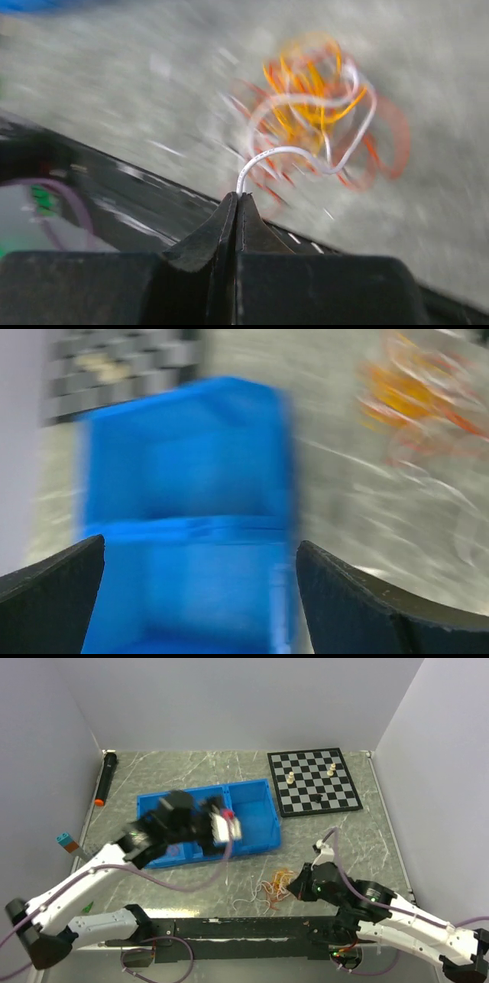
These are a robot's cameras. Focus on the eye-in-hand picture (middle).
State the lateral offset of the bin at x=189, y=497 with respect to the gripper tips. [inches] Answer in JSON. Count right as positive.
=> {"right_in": -1.1}
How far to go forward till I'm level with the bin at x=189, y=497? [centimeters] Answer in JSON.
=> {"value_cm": 22.2}
